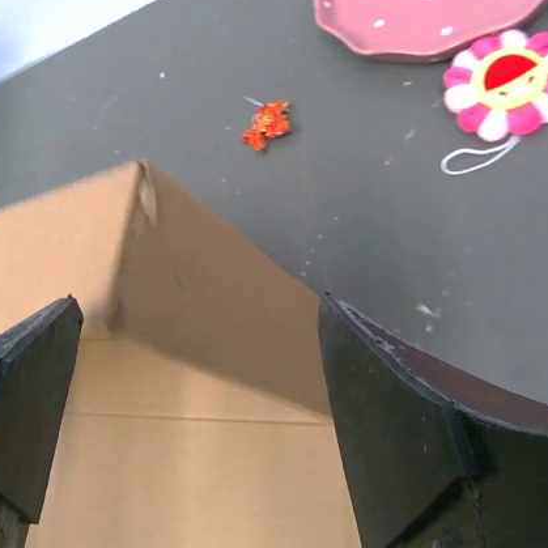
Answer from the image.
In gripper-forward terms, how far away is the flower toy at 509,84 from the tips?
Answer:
18.4cm
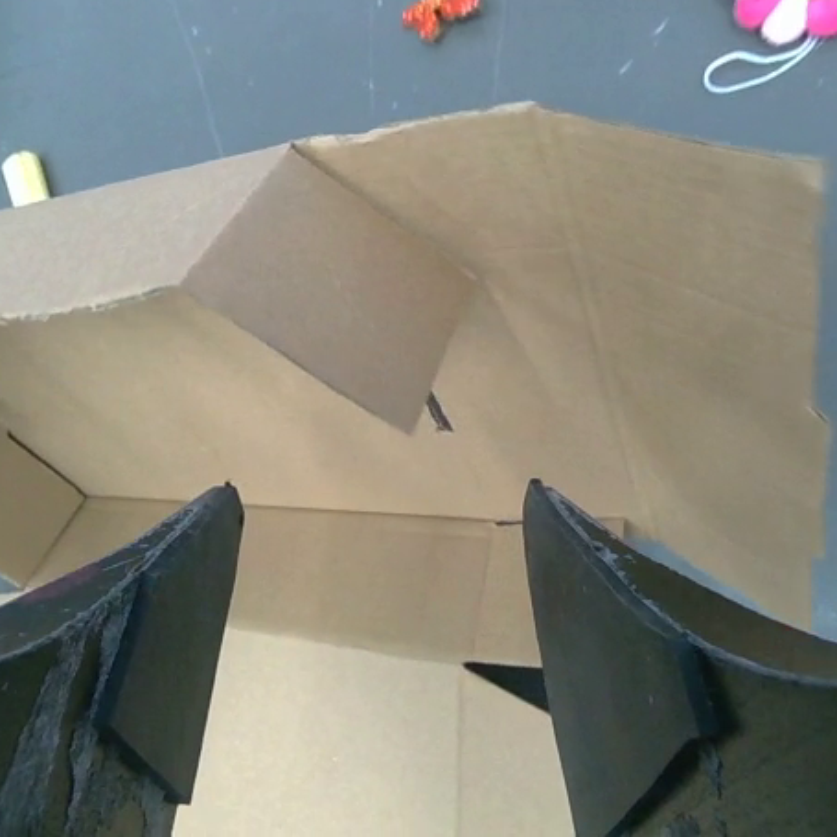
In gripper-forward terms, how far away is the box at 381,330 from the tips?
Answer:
4.2cm
